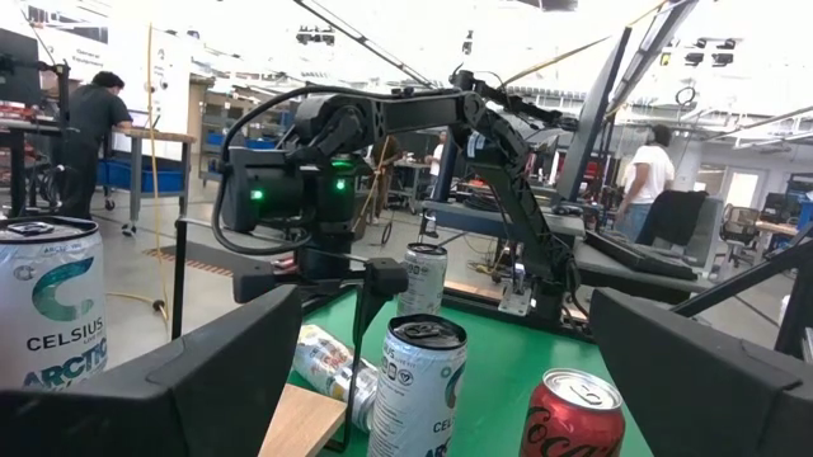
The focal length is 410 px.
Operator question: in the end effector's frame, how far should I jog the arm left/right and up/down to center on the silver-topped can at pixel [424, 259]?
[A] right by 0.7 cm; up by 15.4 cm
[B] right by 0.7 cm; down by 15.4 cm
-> B
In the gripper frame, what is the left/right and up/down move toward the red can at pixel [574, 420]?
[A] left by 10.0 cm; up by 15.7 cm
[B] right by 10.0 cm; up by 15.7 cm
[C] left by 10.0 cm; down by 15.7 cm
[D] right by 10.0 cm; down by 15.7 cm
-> D
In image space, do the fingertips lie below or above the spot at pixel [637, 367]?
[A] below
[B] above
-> B
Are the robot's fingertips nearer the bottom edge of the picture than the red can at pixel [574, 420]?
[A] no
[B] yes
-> A
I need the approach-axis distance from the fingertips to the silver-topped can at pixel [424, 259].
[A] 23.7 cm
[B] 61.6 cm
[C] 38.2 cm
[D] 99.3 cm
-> C
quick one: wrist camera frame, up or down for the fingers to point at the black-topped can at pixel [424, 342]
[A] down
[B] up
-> A
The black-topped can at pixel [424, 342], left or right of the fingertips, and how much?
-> left by 0.1 cm
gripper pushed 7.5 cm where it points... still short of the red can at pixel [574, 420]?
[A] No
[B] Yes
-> B
